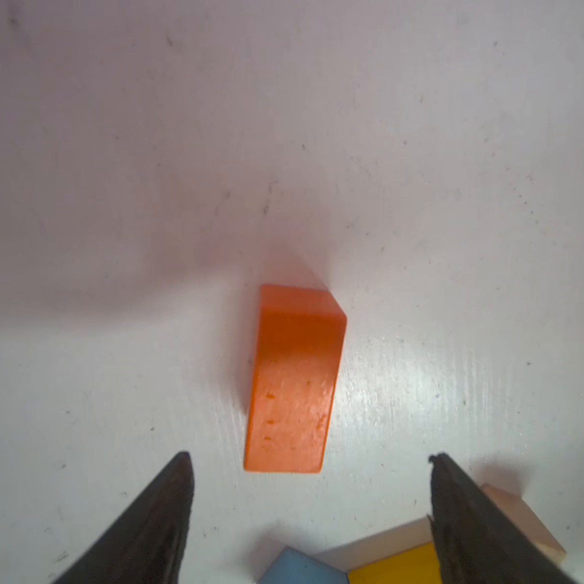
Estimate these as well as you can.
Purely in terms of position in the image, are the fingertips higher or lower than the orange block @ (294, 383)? lower
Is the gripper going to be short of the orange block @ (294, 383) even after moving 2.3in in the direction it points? no
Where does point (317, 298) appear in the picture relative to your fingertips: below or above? above
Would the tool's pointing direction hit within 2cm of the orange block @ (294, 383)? yes
